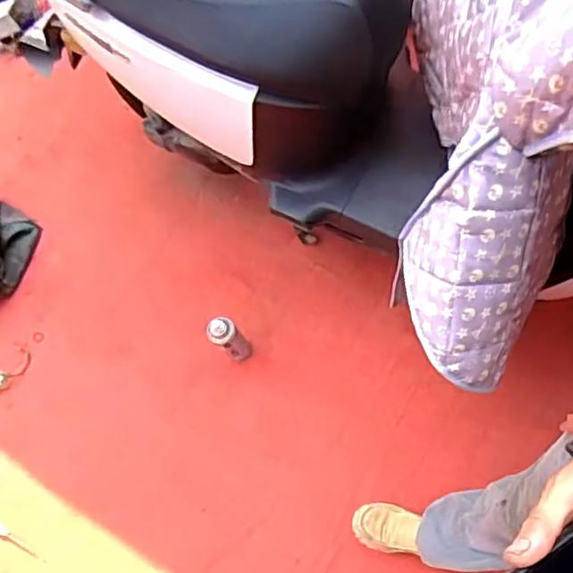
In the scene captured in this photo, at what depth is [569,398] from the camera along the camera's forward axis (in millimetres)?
1379

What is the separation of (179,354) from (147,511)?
417mm

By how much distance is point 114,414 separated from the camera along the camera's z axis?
169.4 centimetres

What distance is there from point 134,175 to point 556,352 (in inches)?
50.33

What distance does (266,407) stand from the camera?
158.6cm

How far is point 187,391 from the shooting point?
5.474 feet

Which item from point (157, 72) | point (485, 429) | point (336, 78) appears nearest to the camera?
point (336, 78)

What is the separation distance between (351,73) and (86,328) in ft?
3.515

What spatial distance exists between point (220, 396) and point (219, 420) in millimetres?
63

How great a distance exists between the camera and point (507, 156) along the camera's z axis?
27.12 inches

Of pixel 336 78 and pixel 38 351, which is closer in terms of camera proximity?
pixel 336 78

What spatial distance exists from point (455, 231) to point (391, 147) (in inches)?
23.68

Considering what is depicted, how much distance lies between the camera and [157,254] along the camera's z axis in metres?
1.892

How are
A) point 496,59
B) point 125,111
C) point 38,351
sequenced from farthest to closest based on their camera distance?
point 125,111, point 38,351, point 496,59

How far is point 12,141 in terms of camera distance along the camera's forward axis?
230.1 centimetres

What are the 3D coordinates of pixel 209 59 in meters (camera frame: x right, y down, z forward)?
(-0.118, -0.376, 1.191)

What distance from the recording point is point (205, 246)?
1.890m

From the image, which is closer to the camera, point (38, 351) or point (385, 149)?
point (385, 149)

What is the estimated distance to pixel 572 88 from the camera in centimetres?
58.7

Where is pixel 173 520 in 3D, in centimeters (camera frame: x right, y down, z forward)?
(-27.5, 58.4, 154.0)

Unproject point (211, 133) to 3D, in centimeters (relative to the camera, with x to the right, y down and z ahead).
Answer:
(-13.8, -29.4, 137.7)

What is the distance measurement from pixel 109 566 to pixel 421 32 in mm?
1392

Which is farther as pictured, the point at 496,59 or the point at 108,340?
the point at 108,340
